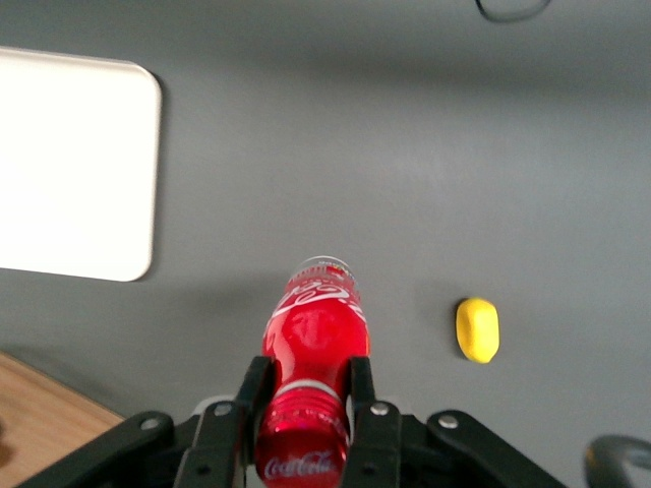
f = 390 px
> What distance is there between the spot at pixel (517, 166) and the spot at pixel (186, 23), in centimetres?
Best guess: 45.1 centimetres.
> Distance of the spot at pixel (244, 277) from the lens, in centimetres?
The spot at pixel (244, 277) sits about 51.2 centimetres away.
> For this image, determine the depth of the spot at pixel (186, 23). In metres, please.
Roughly 0.474 metres.
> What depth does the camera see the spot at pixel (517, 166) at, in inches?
I'd estimate 19.9 inches.
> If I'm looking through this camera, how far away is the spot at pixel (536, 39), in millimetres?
Depth: 487 millimetres.
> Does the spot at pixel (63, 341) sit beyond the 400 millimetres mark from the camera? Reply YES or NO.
YES
